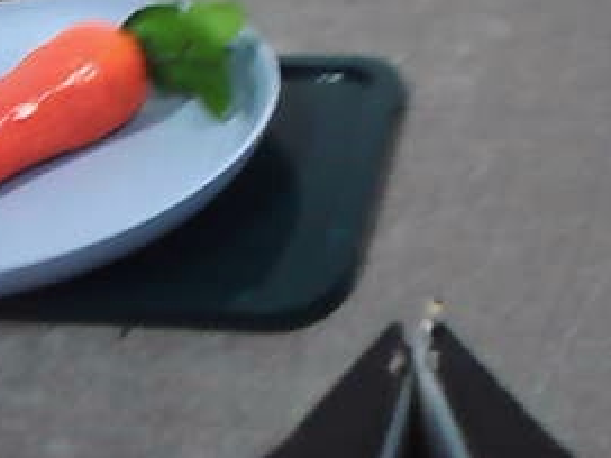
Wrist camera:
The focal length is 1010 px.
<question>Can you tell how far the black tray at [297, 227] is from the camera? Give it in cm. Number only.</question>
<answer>35.2</answer>
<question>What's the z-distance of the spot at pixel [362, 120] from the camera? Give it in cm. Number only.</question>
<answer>40.0</answer>
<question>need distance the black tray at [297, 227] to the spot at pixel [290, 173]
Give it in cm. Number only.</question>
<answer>3.3</answer>
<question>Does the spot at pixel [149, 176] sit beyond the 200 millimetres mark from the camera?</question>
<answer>yes</answer>
